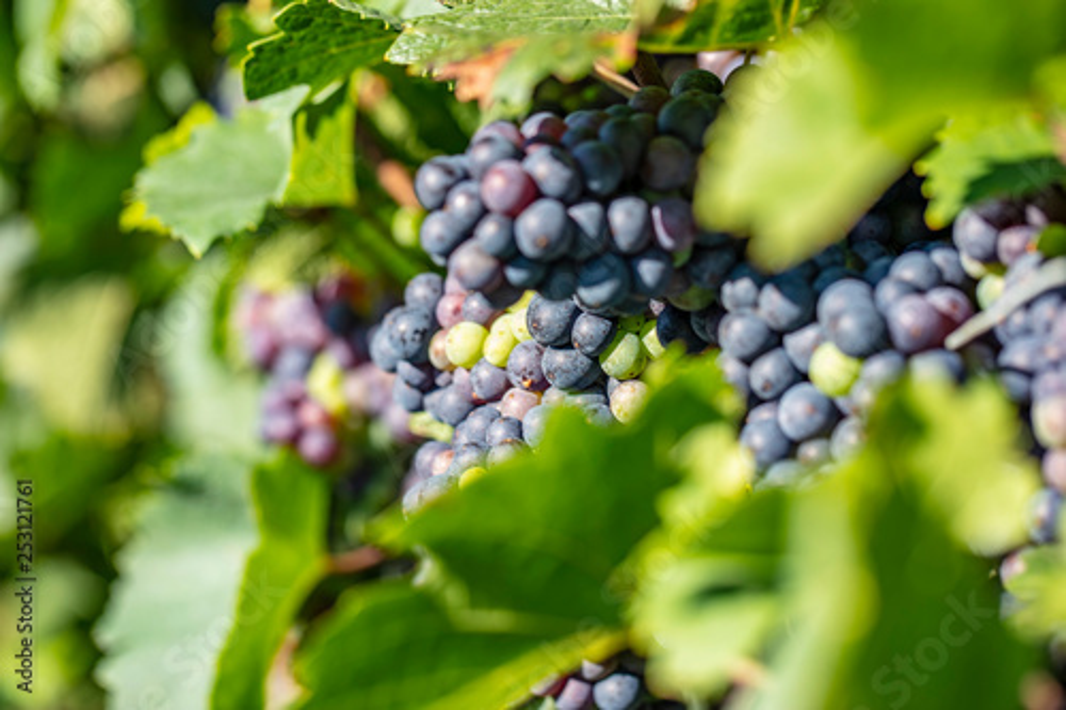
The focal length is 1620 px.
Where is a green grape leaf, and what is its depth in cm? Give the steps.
Pixel: (561, 512)
Edges: (455, 593), (719, 389)
Span in the image = √((719 - 455)² + (593 - 389)²) = 334 px
Physical span ≈ 8.3 cm
Distance from the camera = focal length × physical span / span in the image = 1620 × 8.3 / 334 = 40.3 cm
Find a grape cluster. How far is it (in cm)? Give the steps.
Pixel: (578, 203)
Edges: (421, 239), (693, 178)
Span in the image = √((693 - 421)² + (239 - 178)²) = 279 px
Physical span ≈ 7.6 cm
Distance from the camera = focal length × physical span / span in the image = 1620 × 7.6 / 279 = 44.1 cm
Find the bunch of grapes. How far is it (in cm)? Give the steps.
Pixel: (316, 365)
Edges: (288, 288), (342, 457)
Span in the image = √((342 - 288)² + (457 - 288)²) = 177 px
Physical span ≈ 7.5 cm
Distance from the camera = focal length × physical span / span in the image = 1620 × 7.5 / 177 = 68.6 cm
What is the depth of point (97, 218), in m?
0.840
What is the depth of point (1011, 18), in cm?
33.3
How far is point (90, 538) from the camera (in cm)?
84.2
